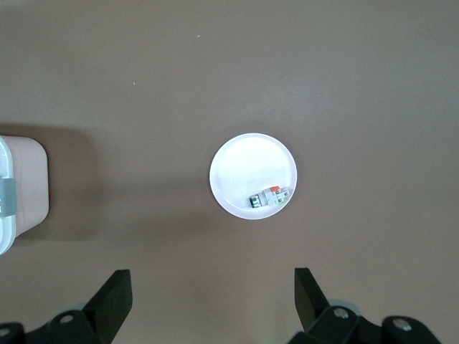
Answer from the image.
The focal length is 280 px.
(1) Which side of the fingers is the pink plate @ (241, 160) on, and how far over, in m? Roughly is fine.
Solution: right 0.04m
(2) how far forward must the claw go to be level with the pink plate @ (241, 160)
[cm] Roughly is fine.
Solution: 44cm
